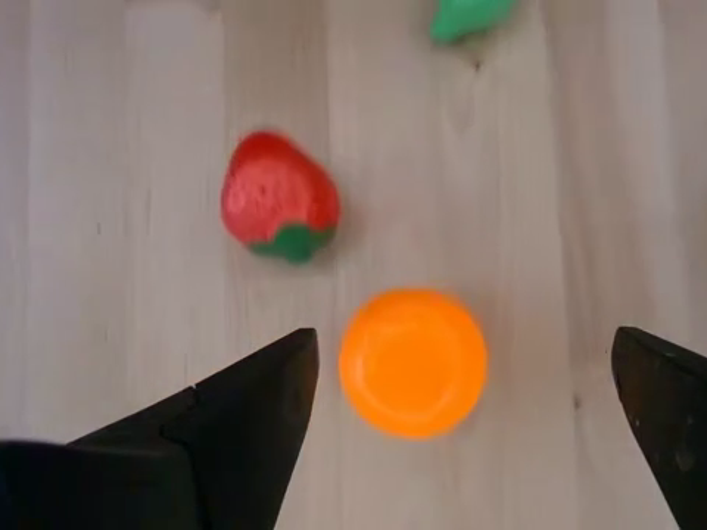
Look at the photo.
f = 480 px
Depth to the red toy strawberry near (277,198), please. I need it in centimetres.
16.2 centimetres

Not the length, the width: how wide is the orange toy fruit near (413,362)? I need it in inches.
1.9 inches

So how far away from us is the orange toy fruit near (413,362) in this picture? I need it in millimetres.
153 millimetres

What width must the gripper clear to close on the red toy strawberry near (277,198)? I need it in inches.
1.7 inches

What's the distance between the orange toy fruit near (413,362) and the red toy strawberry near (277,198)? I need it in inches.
2.8 inches

